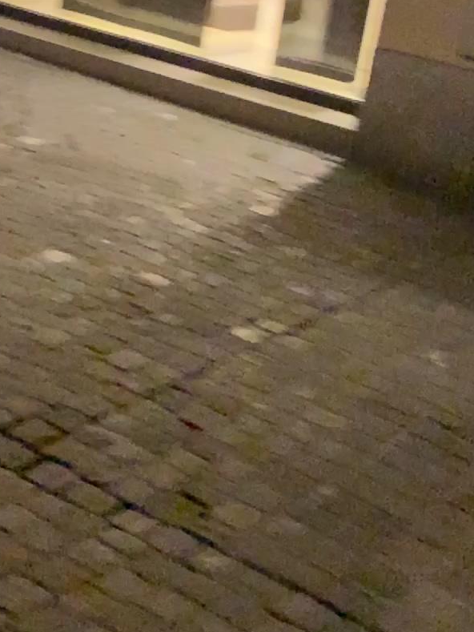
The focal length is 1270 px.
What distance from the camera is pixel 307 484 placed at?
2806 millimetres

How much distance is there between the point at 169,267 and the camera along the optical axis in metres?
3.88

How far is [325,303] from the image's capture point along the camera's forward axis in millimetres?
3806

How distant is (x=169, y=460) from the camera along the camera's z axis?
2.81 meters

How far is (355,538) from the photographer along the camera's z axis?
2630mm

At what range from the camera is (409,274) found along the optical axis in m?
4.15
